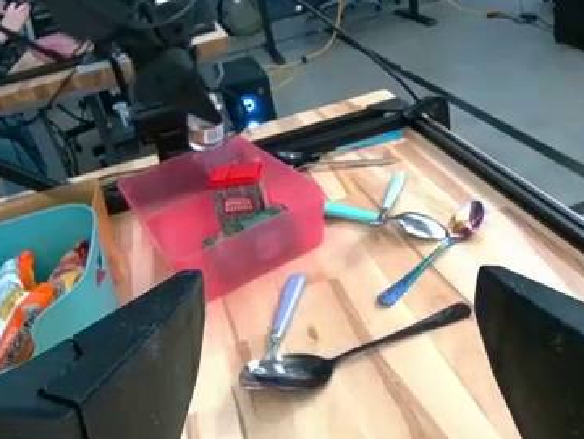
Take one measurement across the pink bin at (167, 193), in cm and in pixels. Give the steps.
Actual size ≈ 20.5 cm
Opposite edges: (155, 246), (296, 174)
Apparent size = √((296 − 155)² + (246 − 174)²) = 158 px
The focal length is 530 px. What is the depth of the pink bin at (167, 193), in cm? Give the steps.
Distance from the camera = focal length × actual size ÷ apparent size = 530 × 20.5 ÷ 158 = 68.8 cm
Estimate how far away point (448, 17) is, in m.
4.61
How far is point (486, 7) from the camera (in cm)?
460.9
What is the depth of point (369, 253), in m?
0.58
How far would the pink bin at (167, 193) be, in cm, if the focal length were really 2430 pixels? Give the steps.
Distance from the camera = focal length × actual size ÷ apparent size = 2430 × 20.5 ÷ 158 = 315.3 cm
